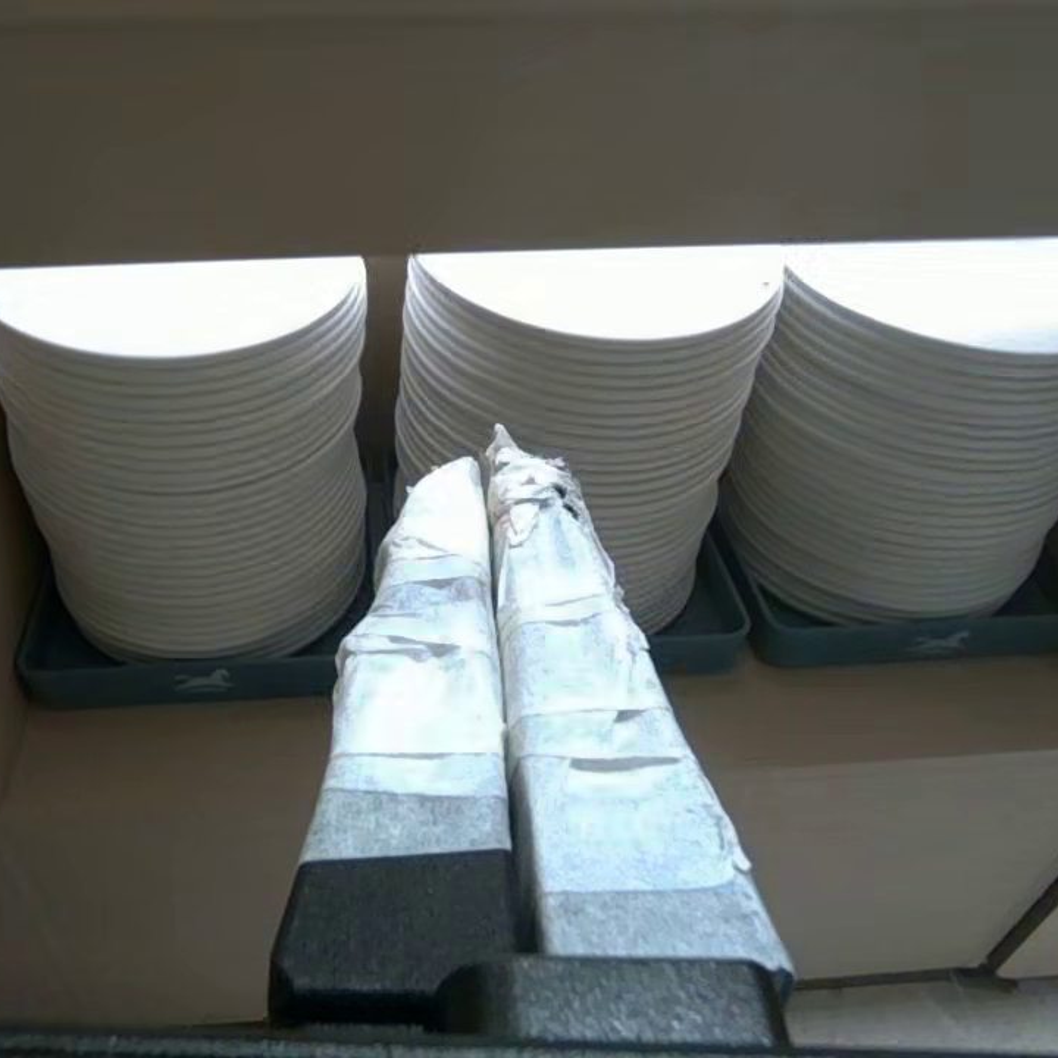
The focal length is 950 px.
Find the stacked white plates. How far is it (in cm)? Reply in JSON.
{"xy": [184, 441], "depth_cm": 54.4}
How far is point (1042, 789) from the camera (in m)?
0.680
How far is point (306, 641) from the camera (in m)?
0.683
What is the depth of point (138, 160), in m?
0.334
